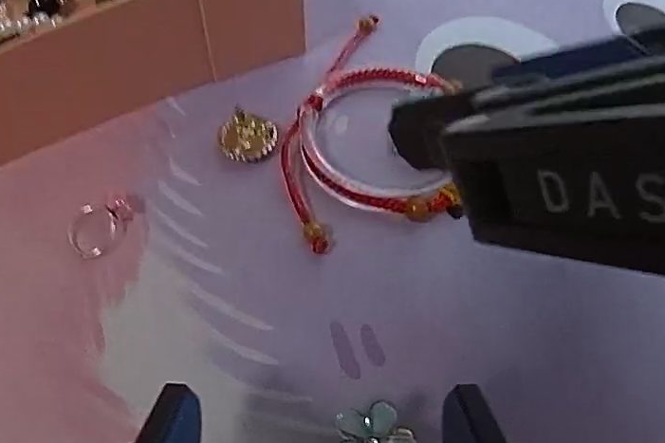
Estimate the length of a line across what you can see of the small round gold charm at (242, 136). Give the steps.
Actual size ≈ 2.0 cm
Endpoints: (220, 128), (275, 149)
Apparent size = √((275 - 220)² + (149 - 128)²) = 59 px
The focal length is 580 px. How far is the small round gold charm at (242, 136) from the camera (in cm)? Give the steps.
Depth = focal length · actual size / apparent size = 580 · 2.0 / 59 = 19.7 cm
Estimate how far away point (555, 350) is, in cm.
15.5
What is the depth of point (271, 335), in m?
0.158
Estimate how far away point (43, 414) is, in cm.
14.6
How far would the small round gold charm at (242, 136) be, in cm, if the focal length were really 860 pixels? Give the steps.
Depth = focal length · actual size / apparent size = 860 · 2.0 / 59 = 29.2 cm
